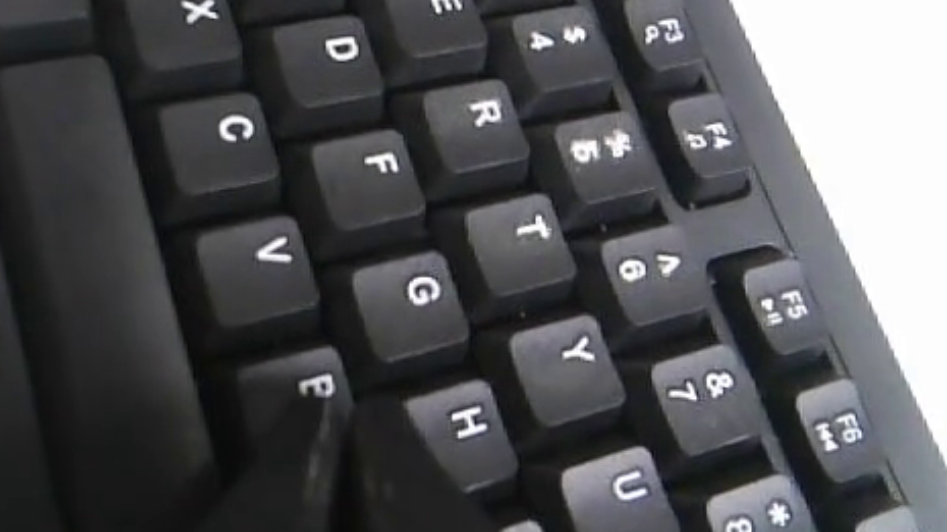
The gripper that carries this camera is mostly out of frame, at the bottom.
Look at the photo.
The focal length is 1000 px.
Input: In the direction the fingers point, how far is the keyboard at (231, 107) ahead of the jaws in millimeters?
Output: Roughly 38 millimeters
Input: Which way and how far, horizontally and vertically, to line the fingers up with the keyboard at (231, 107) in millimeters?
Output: Left by 15 millimeters, up by 42 millimeters
